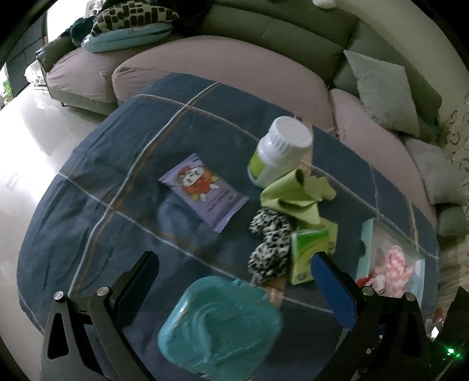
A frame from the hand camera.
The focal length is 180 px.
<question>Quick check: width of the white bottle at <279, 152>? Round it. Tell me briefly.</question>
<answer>Best guess: 5 centimeters.</answer>
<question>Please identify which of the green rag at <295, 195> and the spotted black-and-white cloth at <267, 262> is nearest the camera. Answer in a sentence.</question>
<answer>The spotted black-and-white cloth is in front.</answer>
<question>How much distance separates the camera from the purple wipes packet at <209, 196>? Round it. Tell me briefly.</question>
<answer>21 centimeters, roughly.</answer>
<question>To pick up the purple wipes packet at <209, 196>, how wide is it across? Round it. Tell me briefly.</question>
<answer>Approximately 5 centimeters.</answer>
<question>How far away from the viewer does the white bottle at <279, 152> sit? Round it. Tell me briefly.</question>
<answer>Approximately 19 centimeters.</answer>
